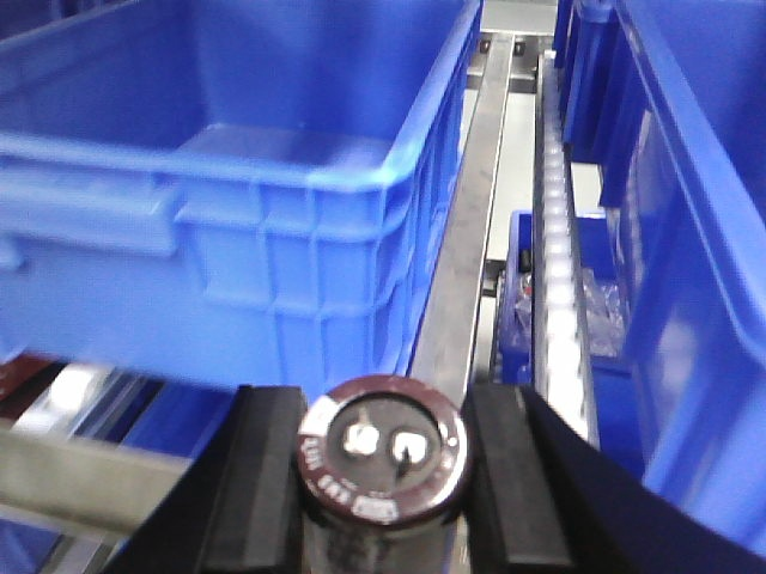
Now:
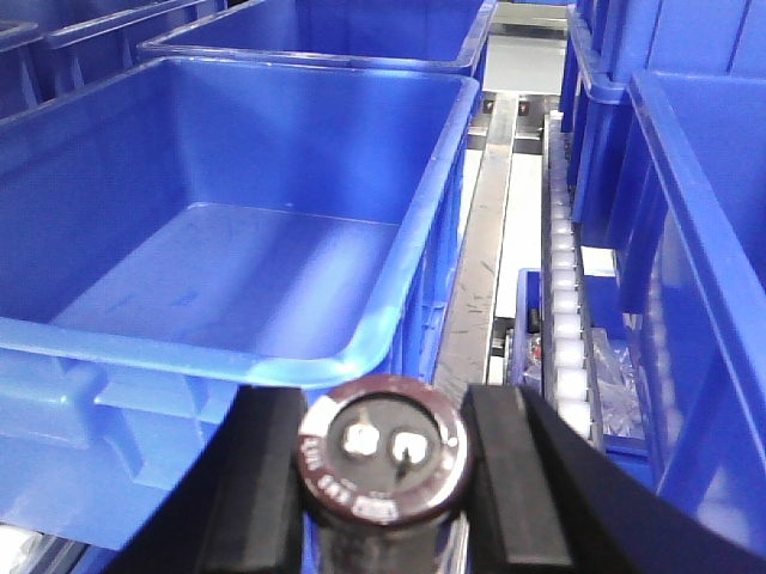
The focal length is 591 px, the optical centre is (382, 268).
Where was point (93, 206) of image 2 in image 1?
[127, 114]
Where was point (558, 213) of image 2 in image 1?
[550, 137]
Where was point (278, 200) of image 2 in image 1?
[291, 120]
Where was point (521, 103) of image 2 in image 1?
[516, 43]
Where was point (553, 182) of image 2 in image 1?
[546, 111]
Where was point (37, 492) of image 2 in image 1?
[114, 319]
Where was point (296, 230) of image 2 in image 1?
[308, 147]
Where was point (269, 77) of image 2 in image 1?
out of view
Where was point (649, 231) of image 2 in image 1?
[629, 128]
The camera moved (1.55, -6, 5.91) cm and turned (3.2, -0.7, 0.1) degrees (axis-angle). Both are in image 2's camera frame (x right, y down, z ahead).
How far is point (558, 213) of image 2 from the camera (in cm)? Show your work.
Match in image 1: (550, 137)
Lens distortion: small
With the camera's turn undone = (550, 137) rotated by (-3.2, 0.7, -0.1) degrees = (556, 171)
Disparity in y = 171 - 213 = -42 px
Pixels from centre = 171 - 268 = -97 px
Depth = (focal length · move down - pixels from centre · move ahead) / disparity = (591 · (-6) - (-97) · 5.91) / (-42) = (-3546 - (-573.27)) / (-42) = -2972.73 / (-42) = 70.8 cm
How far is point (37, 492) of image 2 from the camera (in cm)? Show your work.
Match in image 1: (114, 319)
Lens distortion: small
With the camera's turn undone = (114, 319) rotated by (-3.2, 0.7, -0.1) degrees = (121, 353)
Disparity in y = 353 - 492 = -139 px
Pixels from centre = 353 - 268 = 85 px
Depth = (focal length · move down - pixels from centre · move ahead) / disparity = (591 · (-6) - 85 · 5.91) / (-139) = (-3546 - 502.35) / (-139) = -4048.35 / (-139) = 29.1 cm
